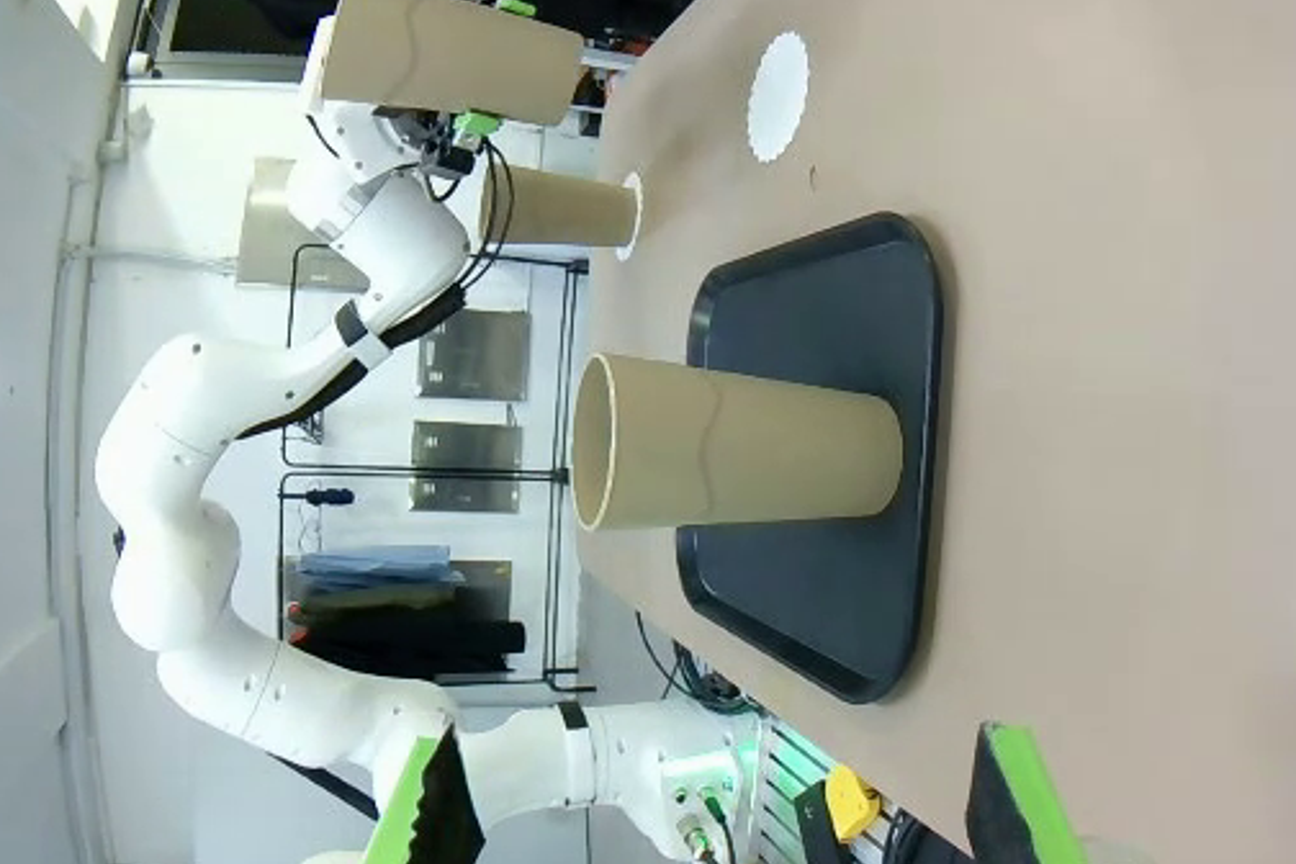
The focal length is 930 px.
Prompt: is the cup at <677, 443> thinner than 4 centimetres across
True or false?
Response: false

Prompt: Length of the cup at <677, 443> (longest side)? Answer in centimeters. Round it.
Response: 17

